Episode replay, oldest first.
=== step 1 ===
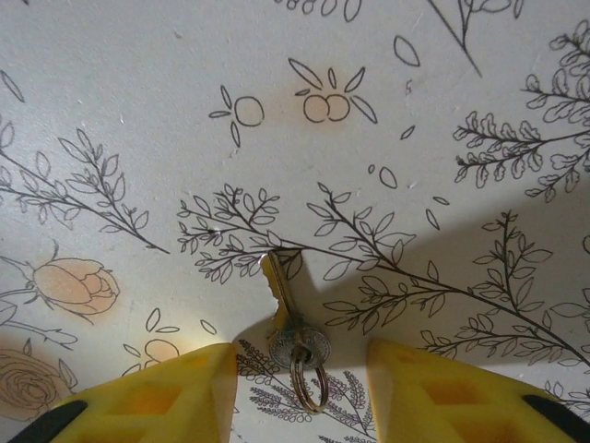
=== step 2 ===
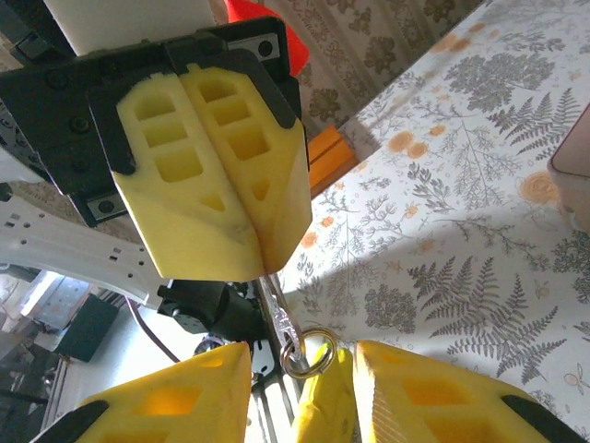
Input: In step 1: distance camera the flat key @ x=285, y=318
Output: approximately 0.087 m
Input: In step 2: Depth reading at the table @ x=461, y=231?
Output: approximately 0.398 m
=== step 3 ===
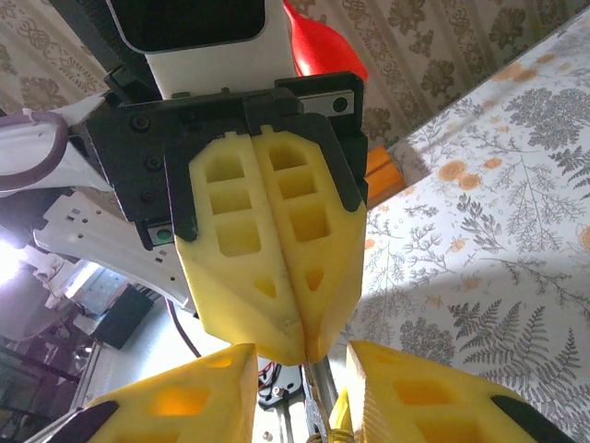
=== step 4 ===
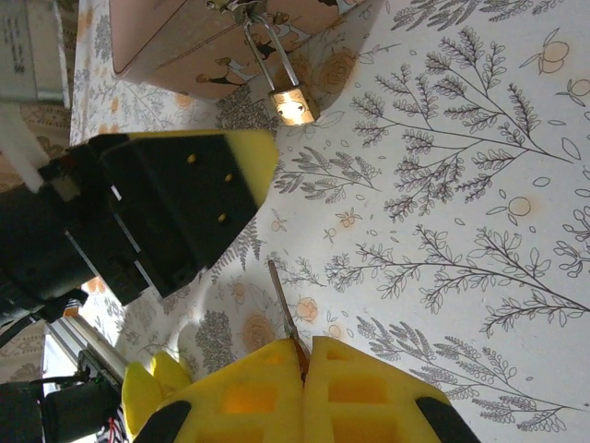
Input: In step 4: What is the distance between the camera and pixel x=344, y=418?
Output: approximately 0.058 m
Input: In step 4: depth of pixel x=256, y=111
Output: approximately 0.289 m
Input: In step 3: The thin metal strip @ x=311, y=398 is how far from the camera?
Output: approximately 0.093 m
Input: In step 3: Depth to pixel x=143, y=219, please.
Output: approximately 0.142 m
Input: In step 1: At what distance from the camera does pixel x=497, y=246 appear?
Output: approximately 0.081 m
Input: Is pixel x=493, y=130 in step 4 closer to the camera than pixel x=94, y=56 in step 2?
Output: no
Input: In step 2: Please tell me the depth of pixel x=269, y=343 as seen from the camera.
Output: approximately 0.471 m
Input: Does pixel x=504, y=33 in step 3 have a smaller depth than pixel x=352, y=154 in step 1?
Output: no
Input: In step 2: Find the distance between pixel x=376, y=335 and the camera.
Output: approximately 0.393 m
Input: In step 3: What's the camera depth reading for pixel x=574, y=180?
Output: approximately 0.402 m
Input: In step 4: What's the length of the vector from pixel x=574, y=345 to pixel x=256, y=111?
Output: approximately 0.248 m
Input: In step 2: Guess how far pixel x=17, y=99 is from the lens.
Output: approximately 0.108 m
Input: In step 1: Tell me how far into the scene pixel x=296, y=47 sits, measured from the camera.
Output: approximately 0.064 m
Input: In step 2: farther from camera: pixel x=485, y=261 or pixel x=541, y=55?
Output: pixel x=541, y=55
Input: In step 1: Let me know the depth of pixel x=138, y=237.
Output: approximately 0.079 m
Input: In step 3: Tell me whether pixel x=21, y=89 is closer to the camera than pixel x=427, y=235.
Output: no
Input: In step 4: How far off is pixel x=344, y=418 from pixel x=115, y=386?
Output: approximately 0.488 m
